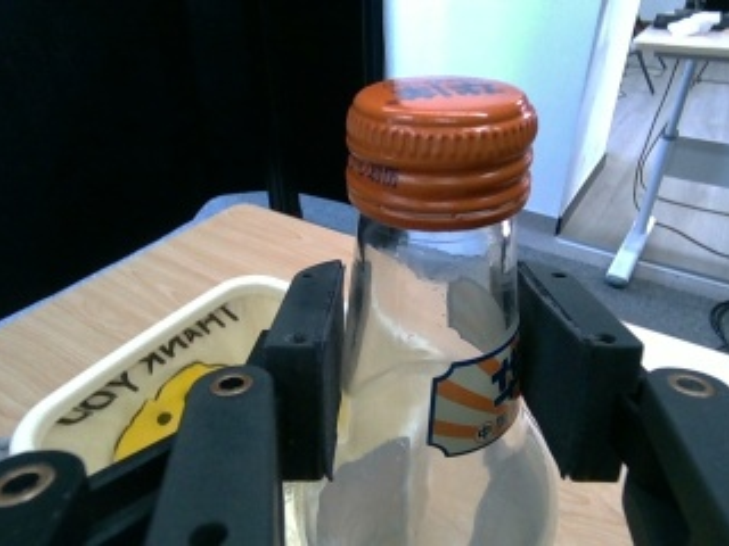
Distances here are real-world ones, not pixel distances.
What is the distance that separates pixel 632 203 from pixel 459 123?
225.7cm

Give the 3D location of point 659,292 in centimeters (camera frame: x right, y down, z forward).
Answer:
(94.7, 6.2, 154.0)

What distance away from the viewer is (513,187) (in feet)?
0.237

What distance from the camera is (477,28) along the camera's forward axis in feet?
5.336

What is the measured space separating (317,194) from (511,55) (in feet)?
2.635

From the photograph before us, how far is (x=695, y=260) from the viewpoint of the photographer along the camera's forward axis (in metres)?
1.645

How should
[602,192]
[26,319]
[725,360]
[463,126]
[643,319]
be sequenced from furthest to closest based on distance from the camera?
[602,192], [643,319], [26,319], [725,360], [463,126]

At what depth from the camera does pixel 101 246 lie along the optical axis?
1380 mm

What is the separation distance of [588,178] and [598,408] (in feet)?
7.538

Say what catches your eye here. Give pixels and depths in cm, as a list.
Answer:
- orange cap (440, 158): 6.7 cm

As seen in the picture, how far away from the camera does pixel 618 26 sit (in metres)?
1.697

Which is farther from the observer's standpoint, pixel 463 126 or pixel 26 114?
pixel 26 114

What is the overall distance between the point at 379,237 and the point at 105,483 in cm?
4.9

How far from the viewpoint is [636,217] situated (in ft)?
6.267

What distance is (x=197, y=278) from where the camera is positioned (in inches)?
22.87

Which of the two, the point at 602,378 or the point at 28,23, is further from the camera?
the point at 28,23

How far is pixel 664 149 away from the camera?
158.8 cm

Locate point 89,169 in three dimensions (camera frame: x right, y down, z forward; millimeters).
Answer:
(-695, -264, 1282)
